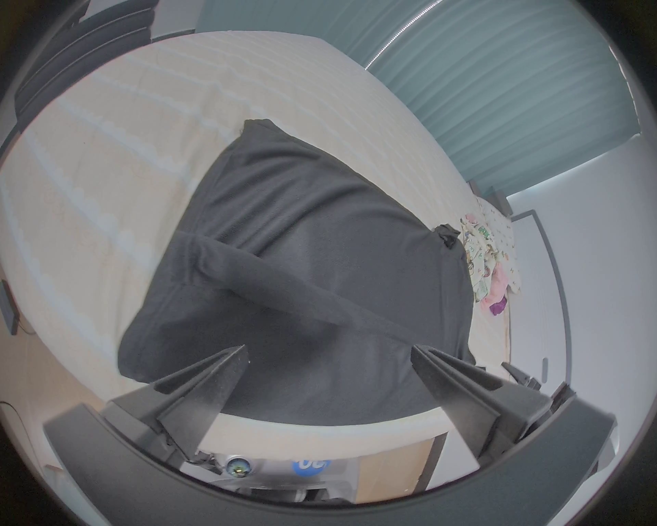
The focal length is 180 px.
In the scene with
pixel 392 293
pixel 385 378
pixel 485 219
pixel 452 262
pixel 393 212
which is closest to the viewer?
pixel 385 378

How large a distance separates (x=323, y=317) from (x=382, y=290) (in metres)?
0.10

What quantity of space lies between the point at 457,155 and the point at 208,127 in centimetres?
183.1

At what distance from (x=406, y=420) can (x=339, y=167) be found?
14.82 inches

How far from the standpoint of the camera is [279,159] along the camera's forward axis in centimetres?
18.3

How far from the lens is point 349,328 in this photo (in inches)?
6.83

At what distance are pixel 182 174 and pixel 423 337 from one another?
1.204 feet

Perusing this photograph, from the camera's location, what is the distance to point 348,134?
0.963 ft

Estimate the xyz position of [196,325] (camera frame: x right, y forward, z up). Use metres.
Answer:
(-0.090, 0.102, -0.043)

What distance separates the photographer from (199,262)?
11.6 centimetres

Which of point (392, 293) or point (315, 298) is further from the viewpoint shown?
point (392, 293)

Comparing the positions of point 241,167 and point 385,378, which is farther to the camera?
point 385,378

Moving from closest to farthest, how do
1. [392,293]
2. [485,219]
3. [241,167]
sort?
[241,167], [392,293], [485,219]

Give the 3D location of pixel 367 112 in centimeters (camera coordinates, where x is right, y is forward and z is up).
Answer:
(10.9, 38.9, 41.0)

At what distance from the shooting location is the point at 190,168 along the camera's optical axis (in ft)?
0.43

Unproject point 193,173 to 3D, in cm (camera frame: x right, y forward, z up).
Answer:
(-12.7, 13.4, 8.5)

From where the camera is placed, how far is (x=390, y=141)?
0.40m

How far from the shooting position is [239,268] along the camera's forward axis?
129 mm

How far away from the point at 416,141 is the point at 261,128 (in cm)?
65.7

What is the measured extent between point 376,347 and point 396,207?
22.5 centimetres

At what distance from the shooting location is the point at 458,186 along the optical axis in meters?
0.78

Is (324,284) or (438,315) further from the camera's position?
(438,315)

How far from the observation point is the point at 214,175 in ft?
0.46
